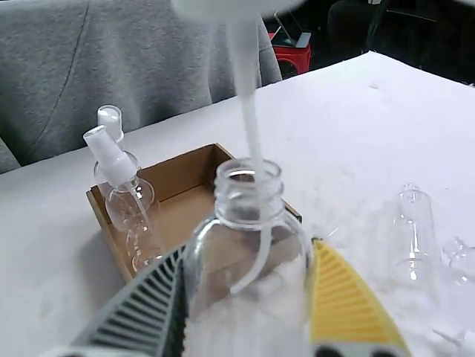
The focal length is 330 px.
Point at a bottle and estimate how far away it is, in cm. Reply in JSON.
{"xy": [130, 202], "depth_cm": 27.3}
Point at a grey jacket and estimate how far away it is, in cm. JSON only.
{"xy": [75, 56], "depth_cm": 43.3}
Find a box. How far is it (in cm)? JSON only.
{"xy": [182, 180], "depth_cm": 39.8}
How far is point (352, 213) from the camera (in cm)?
37.0
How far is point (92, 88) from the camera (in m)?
0.464
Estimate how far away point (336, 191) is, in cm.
39.8
